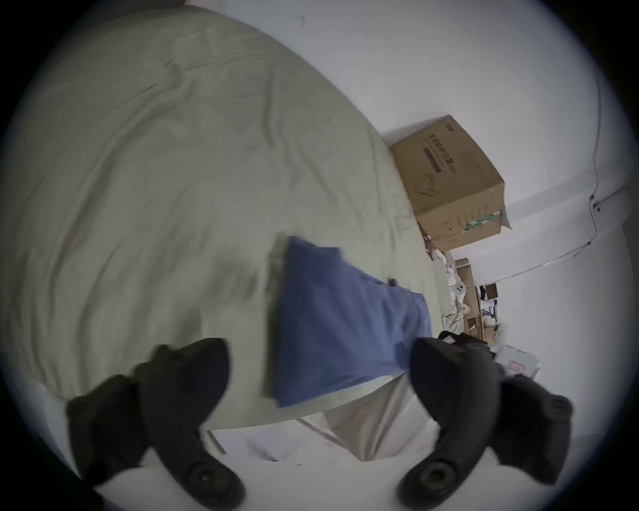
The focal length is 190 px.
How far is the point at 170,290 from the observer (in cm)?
10.5

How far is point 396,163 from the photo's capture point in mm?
1001

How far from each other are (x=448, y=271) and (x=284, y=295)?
36.85 inches

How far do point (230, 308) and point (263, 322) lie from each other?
3.2 cm

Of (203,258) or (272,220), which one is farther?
(272,220)

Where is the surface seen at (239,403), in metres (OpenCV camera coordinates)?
(-0.063, 0.115, 0.111)

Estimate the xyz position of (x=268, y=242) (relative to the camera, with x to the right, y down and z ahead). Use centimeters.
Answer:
(-5.1, -1.4, 18.1)

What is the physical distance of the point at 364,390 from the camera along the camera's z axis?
222 mm

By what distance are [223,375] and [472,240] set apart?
136.6cm

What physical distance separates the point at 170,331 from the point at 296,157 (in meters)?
0.265

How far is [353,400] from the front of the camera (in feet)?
0.661

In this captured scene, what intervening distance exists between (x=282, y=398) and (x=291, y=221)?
0.180m

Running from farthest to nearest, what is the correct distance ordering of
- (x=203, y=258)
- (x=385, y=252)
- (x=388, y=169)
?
1. (x=388, y=169)
2. (x=385, y=252)
3. (x=203, y=258)

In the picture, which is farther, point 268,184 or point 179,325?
point 268,184

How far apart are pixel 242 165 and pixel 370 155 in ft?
1.713

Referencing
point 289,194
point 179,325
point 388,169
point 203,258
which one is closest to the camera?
point 179,325

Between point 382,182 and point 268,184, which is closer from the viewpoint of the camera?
point 268,184

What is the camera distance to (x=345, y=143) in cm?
43.1

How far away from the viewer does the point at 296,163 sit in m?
0.250

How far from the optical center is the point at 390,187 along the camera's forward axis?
2.029ft

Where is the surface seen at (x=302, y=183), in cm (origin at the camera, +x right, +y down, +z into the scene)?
(-2.4, -10.1, 24.7)

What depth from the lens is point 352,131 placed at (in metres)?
0.532

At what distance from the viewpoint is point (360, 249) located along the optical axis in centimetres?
30.8
